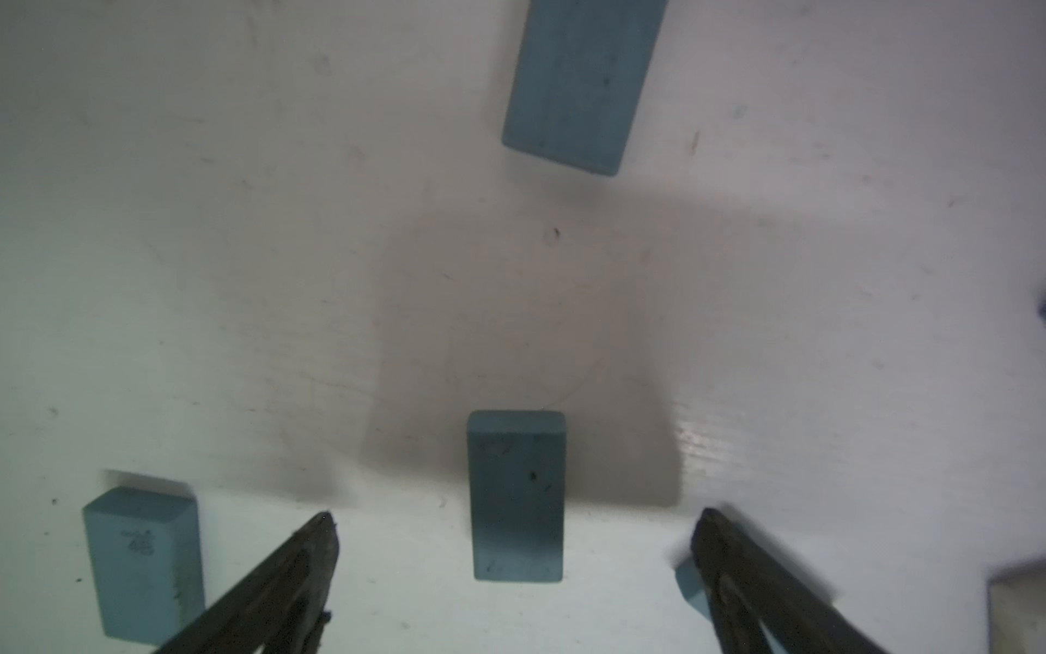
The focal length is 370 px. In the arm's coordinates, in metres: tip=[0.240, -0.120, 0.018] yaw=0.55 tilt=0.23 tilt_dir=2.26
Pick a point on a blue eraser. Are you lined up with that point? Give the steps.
Blue eraser: pixel (516, 498)
Spot straight below the gripper: (518, 526)
Error right in the image: about -0.001 m
Error up in the image: about 0.008 m
Image right, in the arm's axes = (cos(yaw), sin(yaw)) = (cos(0.55), sin(0.55)) = (0.853, 0.523)
Image up, in the arm's axes = (-sin(yaw), cos(yaw)) = (-0.523, 0.853)
Move = error right * image right + error up * image up = -0.001 * (0.853, 0.523) + 0.008 * (-0.523, 0.853) = (-0.005, 0.006) m
New position = tip + move = (0.240, -0.120) + (-0.005, 0.006) = (0.235, -0.114) m
Length of the move = sqrt((-0.005)^2 + 0.006^2) = 0.008 m
Lined up (within 0.02 m)? 0.008 < 0.02, so yes
